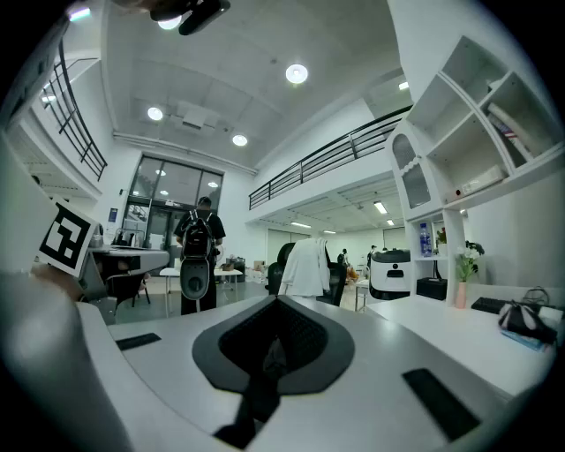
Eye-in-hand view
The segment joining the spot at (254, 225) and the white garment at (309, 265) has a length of 194 in.
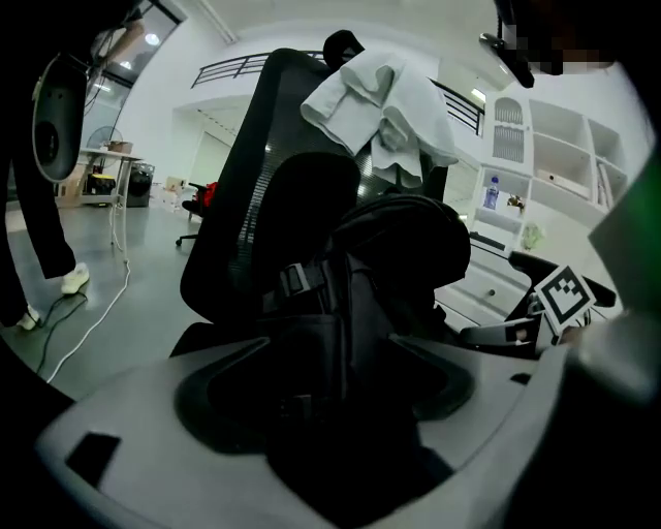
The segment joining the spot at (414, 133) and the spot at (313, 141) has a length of 6 in.
